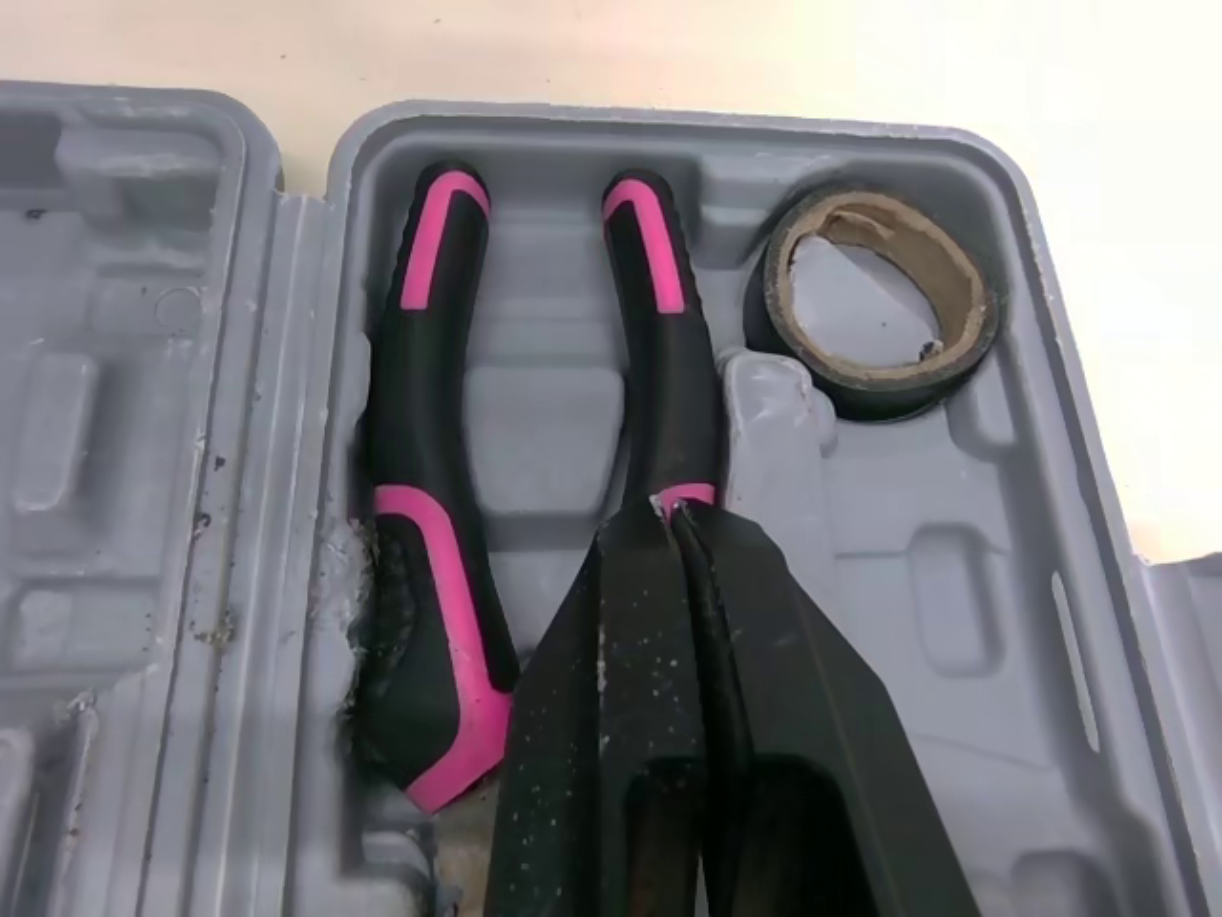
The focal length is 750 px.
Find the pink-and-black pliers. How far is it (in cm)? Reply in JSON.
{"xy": [430, 384], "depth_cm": 10.9}
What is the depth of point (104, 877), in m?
0.086
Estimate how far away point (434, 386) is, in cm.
11.0
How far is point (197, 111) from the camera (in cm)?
11.5
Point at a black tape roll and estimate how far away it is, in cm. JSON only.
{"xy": [881, 295], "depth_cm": 13.2}
